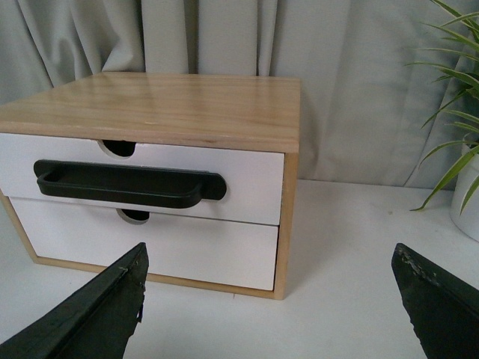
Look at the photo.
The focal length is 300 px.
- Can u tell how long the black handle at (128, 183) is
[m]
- About 0.186 m.
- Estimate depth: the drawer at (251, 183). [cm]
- About 27.8 cm.
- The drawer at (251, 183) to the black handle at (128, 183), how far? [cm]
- About 11.9 cm.
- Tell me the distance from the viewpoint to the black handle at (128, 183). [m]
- About 0.288 m.
